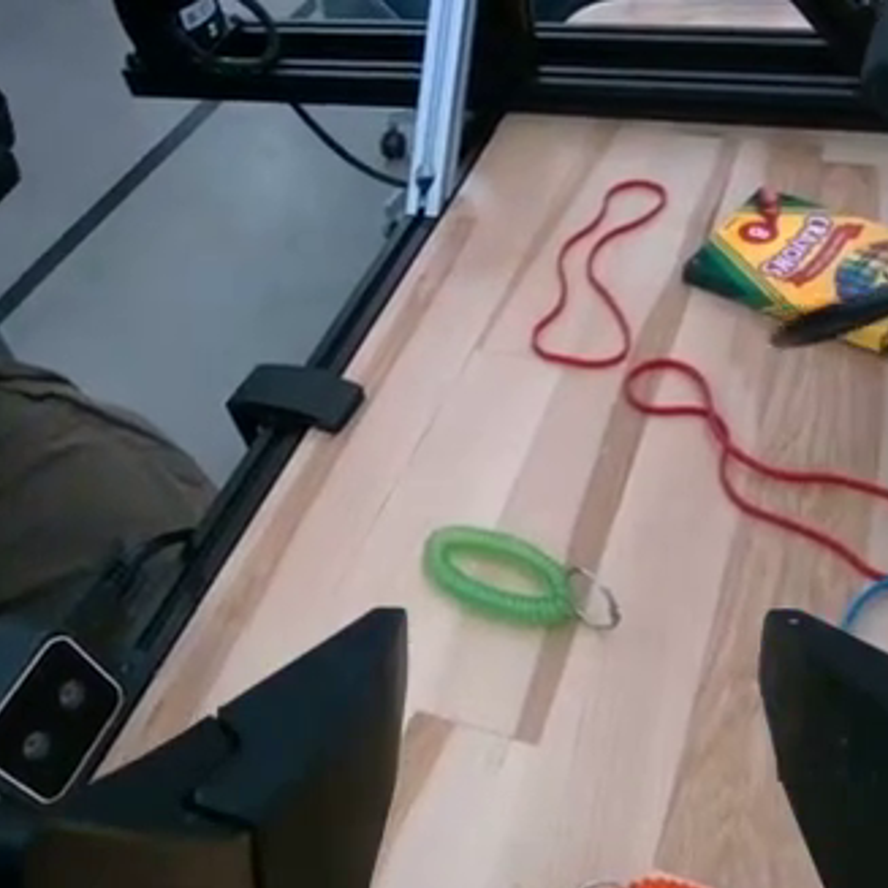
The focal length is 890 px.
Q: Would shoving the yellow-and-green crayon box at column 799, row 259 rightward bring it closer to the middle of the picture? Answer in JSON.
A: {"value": "no"}
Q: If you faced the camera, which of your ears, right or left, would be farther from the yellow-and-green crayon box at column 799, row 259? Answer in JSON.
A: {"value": "right"}
